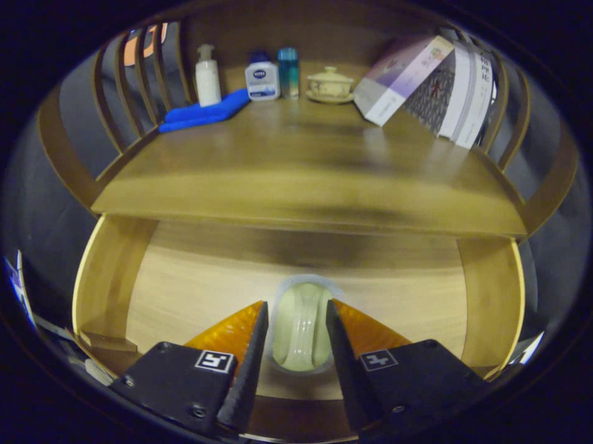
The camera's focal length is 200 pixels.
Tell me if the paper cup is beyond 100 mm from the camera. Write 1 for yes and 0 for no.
no paper cup in view

I'm wondering how far the spot at pixel x=320, y=92 is from the saucer @ x=330, y=100.
24 mm

